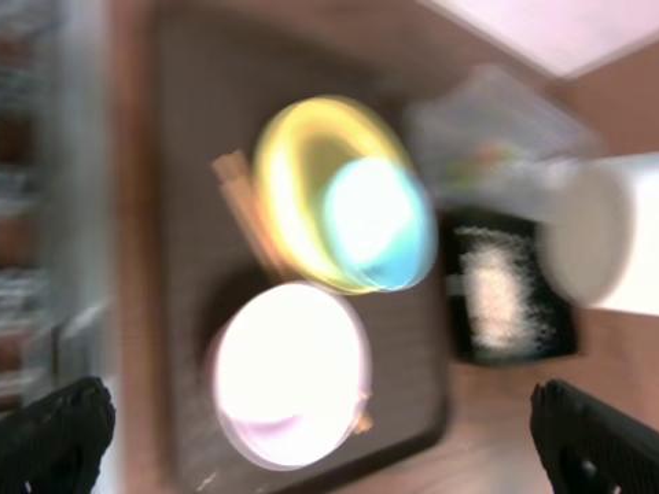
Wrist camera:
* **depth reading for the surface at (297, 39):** 445 millimeters
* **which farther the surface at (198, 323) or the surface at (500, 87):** the surface at (500, 87)
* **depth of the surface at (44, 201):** 265 millimeters
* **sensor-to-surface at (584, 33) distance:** 803 millimeters
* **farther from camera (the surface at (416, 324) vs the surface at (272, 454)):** the surface at (416, 324)
